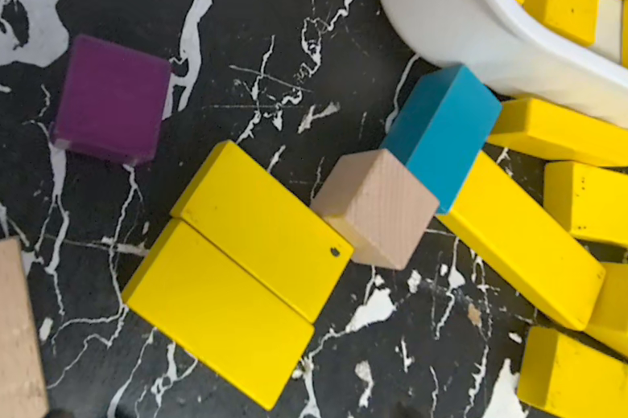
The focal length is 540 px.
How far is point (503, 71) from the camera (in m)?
0.198
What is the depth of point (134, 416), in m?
0.177
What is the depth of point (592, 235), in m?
0.236
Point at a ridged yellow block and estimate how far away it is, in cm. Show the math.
Pixel: (191, 293)
Edge pixels: (146, 257), (294, 367)
Size in the image = √((294 − 146)² + (367 − 257)²) = 184 px
Actual size ≈ 6.1 cm
Depth = focal length × actual size ÷ size in the image = 540 × 6.1 ÷ 184 = 17.9 cm
